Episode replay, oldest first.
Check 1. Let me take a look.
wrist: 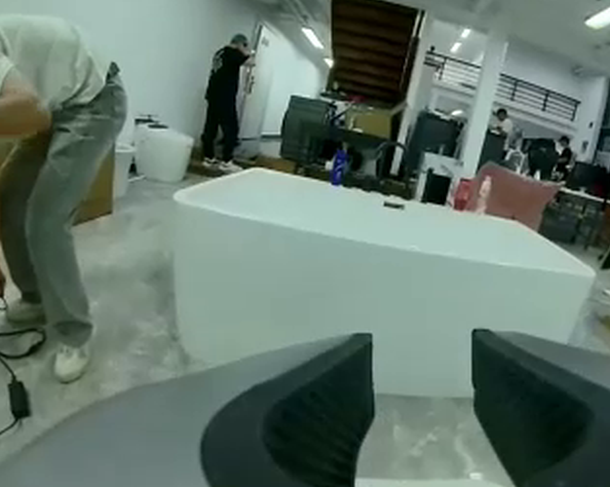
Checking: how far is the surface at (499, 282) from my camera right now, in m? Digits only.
0.743
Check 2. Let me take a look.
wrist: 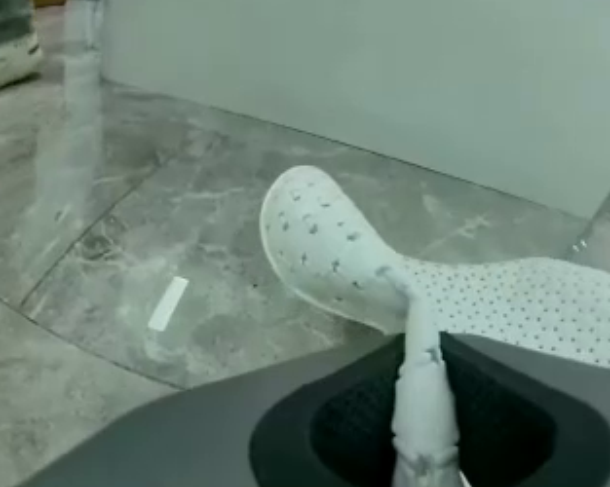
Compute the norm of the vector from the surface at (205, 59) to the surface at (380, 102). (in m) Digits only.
0.356
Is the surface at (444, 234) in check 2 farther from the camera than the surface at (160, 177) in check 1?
No.
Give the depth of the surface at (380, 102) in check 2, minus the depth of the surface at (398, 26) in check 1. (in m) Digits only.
-2.772
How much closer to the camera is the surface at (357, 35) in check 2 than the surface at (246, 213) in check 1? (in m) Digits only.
0.413
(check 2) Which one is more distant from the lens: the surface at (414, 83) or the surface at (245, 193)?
surface at (414, 83)
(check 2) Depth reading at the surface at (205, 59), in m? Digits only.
0.535
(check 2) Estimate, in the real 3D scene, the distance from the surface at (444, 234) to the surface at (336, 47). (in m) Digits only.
0.391
